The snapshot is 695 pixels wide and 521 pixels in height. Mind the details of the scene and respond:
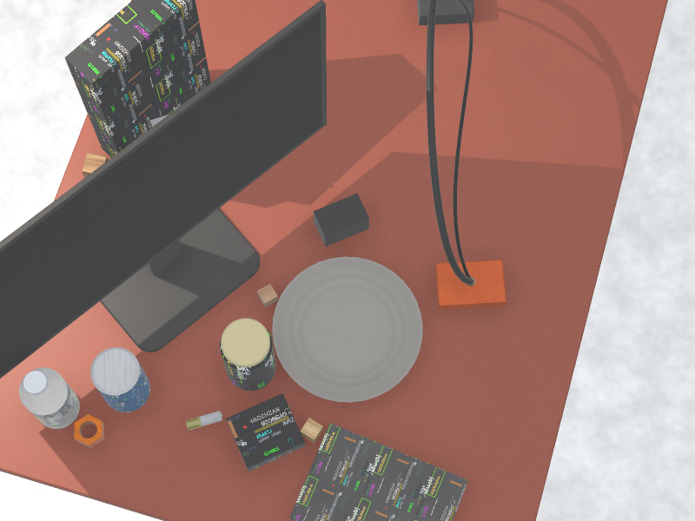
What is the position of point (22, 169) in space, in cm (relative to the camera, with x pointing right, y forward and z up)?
(-69.8, 301.9, 19.5)

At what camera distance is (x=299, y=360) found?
1.998 metres

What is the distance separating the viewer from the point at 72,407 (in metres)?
1.940

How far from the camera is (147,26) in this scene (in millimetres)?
1827

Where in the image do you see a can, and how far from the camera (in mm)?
(120, 379), 1874 mm

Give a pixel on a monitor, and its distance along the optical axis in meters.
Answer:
[165,206], 1.821 meters

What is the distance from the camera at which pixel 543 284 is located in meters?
2.049

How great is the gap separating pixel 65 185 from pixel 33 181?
95.9cm

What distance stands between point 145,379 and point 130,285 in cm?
16.0

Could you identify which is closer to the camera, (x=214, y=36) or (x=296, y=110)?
(x=296, y=110)

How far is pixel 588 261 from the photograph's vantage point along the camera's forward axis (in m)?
2.060

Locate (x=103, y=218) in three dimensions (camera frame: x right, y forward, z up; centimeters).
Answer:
(-29.6, 170.8, 5.1)

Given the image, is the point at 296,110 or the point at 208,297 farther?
the point at 208,297

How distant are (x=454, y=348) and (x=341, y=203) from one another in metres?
0.265

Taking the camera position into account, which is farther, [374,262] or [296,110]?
[374,262]

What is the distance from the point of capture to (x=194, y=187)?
183.9cm

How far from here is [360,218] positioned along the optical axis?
202.6 centimetres

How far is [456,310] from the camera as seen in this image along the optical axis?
6.678 feet

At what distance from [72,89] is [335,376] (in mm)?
1343
